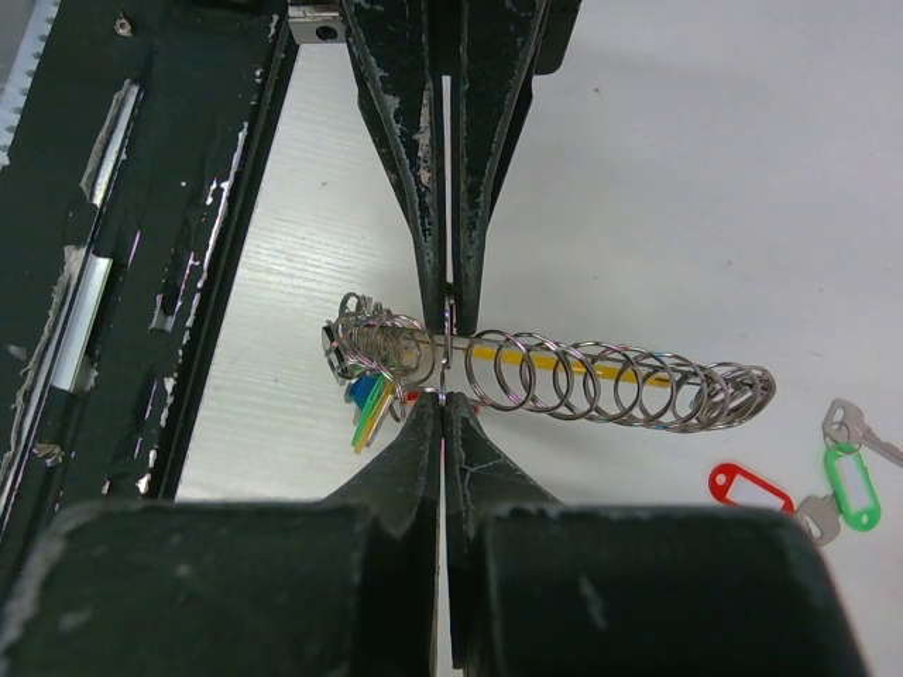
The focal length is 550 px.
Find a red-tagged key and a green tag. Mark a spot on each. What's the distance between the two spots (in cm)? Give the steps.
Red-tagged key: at (735, 485), depth ~ 29.1 cm
Green tag: at (848, 473), depth ~ 29.7 cm
Offset across the image ~ 6.5 cm
Depth offset = 29.7 - 29.1 = 0.6 cm
Straight-line distance = sqrt(offset across the image**2 + depth offset**2) = sqrt(6.5**2 + 0.6**2) = 6.5 cm
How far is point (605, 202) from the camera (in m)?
0.31
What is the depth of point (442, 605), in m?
0.07
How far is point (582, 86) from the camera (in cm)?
32.3
